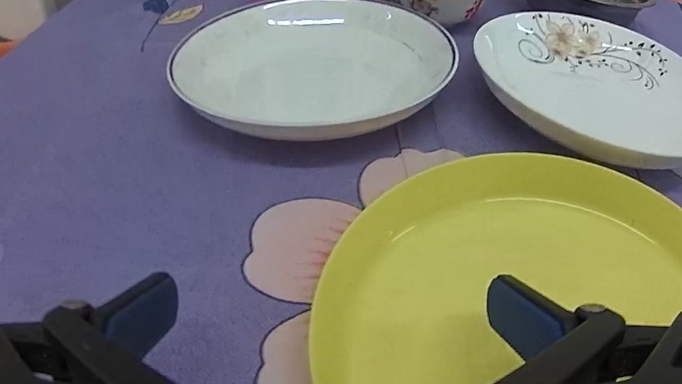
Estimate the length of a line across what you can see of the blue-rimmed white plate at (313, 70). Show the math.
Physical size: about 17.0 cm
Edges: (167, 81), (459, 57)
Size in the image = sqrt((459 - 167)^2 + (81 - 57)^2) = 293 px
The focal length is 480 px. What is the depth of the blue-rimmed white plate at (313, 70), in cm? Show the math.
Depth = focal length * physical size / size in the image = 480 * 17.0 / 293 = 27.8 cm
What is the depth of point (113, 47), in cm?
36.6
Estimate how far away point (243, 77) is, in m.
0.30
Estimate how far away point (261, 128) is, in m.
0.22
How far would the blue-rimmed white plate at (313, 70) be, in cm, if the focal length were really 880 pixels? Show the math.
Depth = focal length * physical size / size in the image = 880 * 17.0 / 293 = 51.1 cm
